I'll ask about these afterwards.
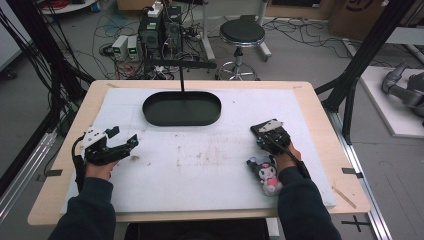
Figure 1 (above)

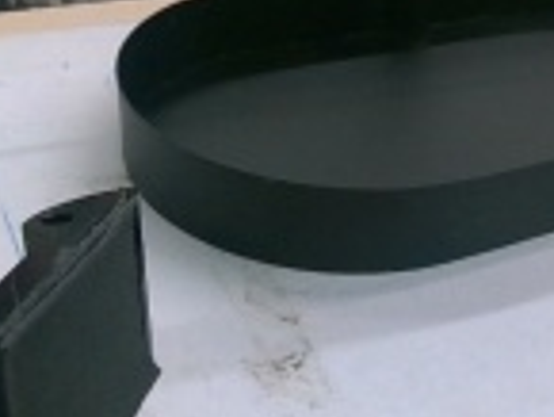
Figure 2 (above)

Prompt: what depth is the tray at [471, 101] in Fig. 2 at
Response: 13.4 inches.

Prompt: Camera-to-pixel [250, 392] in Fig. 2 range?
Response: 8.4 inches.

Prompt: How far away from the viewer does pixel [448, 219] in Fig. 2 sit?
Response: 9.7 inches.

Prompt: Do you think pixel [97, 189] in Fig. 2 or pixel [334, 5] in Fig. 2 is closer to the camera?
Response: Pixel [97, 189] in Fig. 2.

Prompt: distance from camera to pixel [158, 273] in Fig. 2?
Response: 9.9 inches.

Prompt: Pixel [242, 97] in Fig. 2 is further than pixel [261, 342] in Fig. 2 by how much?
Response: 4.2 inches.

